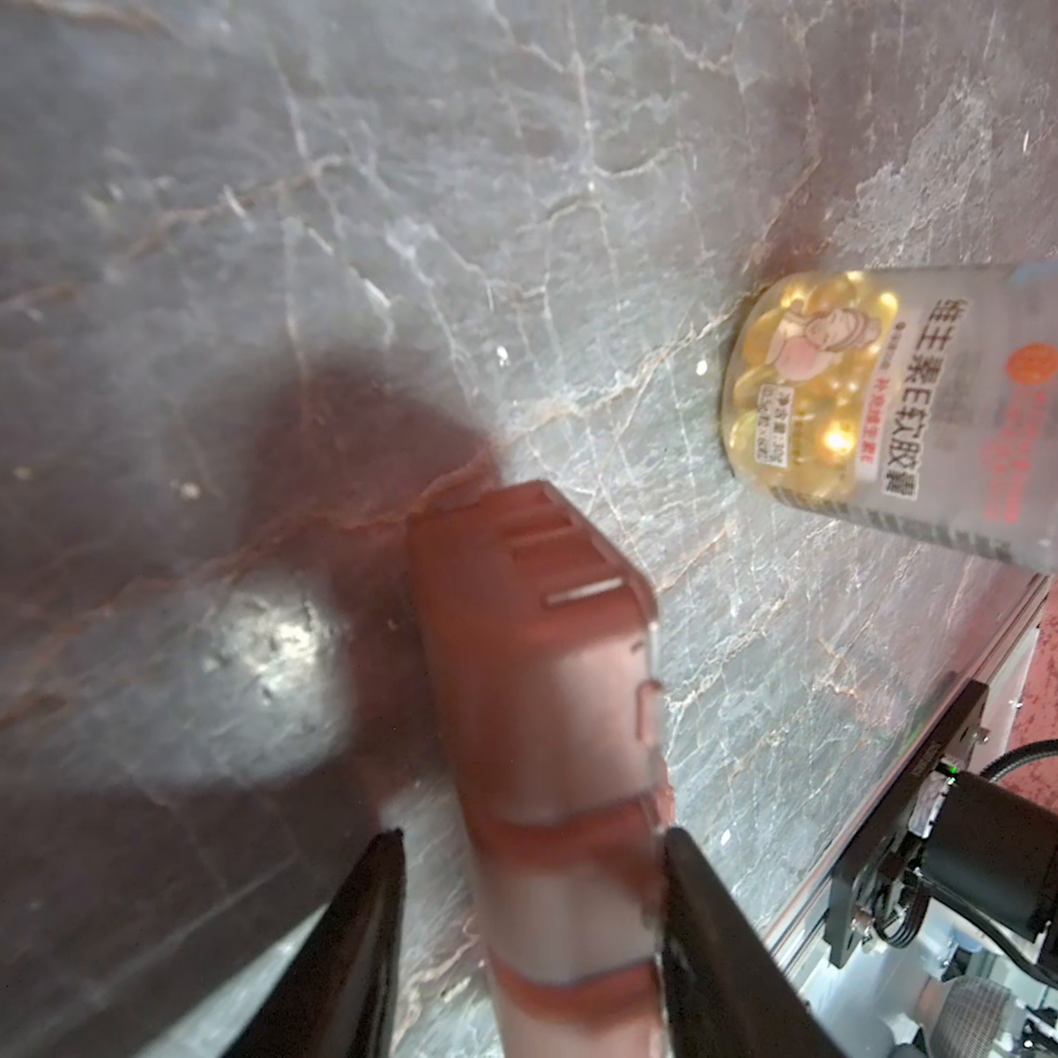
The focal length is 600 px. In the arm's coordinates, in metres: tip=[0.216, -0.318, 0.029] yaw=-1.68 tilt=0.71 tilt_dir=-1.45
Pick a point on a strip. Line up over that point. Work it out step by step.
Strip: pixel (542, 687)
Where the gripper would land: (525, 870)
Gap right in the image ≈ -0.009 m, after correcting for the viewing angle (in raw pixels, the point is right of the landing spot)
Gap up in the image ≈ 0.042 m
Image right, in the arm's axes = (cos(yaw), sin(yaw)) = (cos(-1.68), sin(-1.68)) = (-0.109, -0.994)
Image up, in the arm's axes = (-sin(yaw), cos(yaw)) = (0.994, -0.109)
Move = gap right × image right + gap up × image up = -0.009 × (-0.109, -0.994) + 0.042 × (0.994, -0.109) = (0.043, 0.004) m
Goal = tip + move = (0.216, -0.318) + (0.043, 0.004) = (0.259, -0.314) m
Distance to move = √(0.043² + 0.004²) = 0.043 m
Lined up already (within 0.02 m)? 0.043 ≥ 0.02, so no
